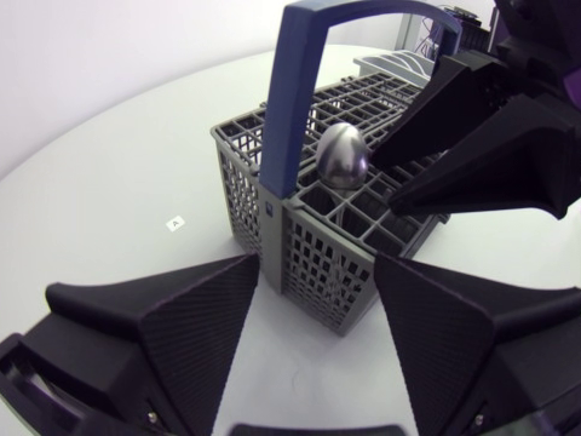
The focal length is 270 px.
Q: the depth at the blue handle at (304, 73)? Round it. Spell it out.
A: nine centimetres
Q: What depth would a depth sensor at the camera report for pixel (311, 30)? Round it. Spell it out.
A: eight centimetres
Q: Tell me the distance from the camera to pixel (95, 124). Round it. Spell it out.
A: forty centimetres
Q: How far is pixel (141, 333) located from the blue handle at (304, 73)? Round it. Spell it out.
A: ten centimetres
